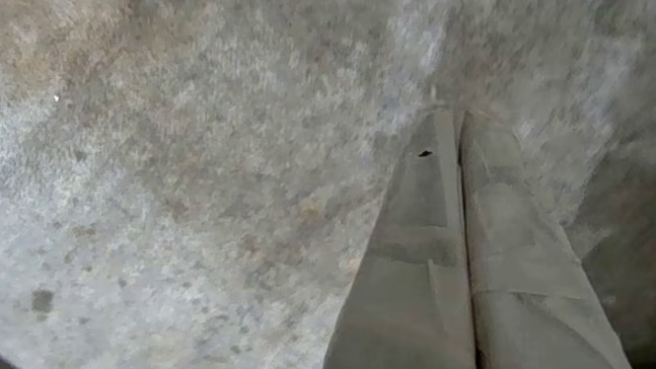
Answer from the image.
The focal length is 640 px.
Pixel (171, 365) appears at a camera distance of 57.4 cm.
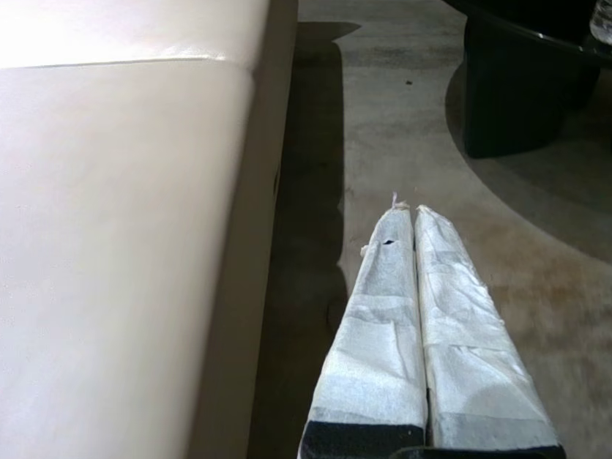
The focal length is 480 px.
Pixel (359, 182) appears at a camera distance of 107.6 cm.
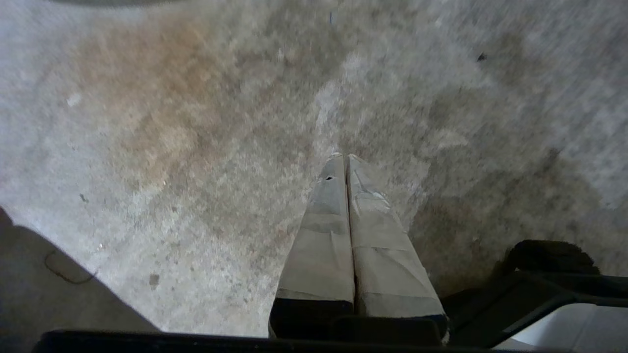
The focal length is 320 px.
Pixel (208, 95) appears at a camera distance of 53.0 cm.
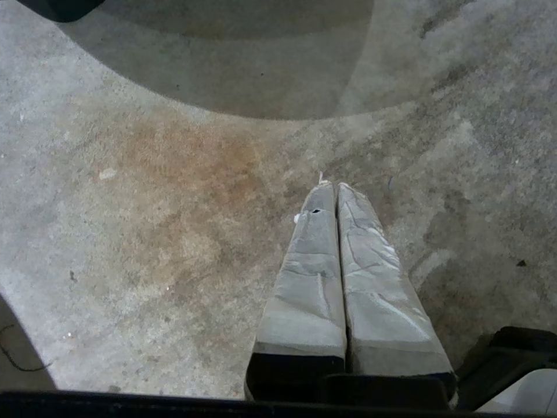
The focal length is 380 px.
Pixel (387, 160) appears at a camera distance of 60.5 cm.
